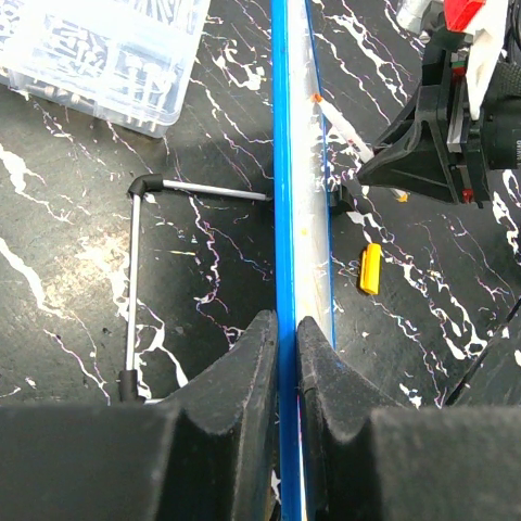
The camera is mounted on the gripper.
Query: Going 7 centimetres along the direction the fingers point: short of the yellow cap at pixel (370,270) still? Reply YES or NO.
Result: YES
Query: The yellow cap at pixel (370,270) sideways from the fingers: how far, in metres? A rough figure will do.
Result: right 0.07
